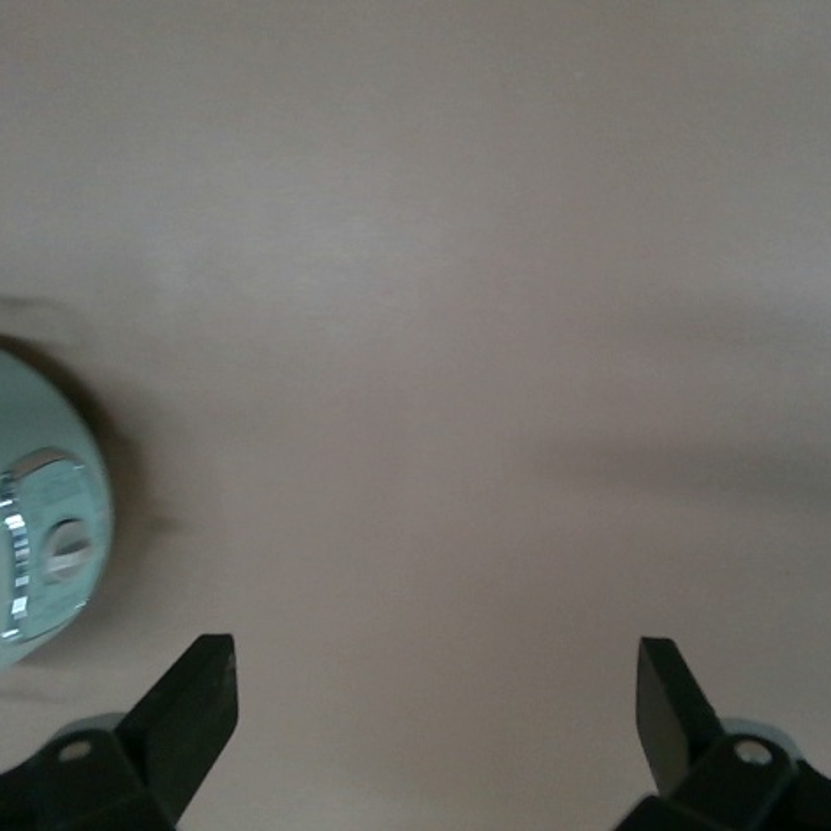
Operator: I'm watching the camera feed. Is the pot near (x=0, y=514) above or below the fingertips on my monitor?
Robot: above
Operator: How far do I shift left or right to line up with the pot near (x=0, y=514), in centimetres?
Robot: 26.8 left
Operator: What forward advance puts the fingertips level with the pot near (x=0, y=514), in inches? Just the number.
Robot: 9.0
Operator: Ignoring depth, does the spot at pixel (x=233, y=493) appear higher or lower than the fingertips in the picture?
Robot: higher
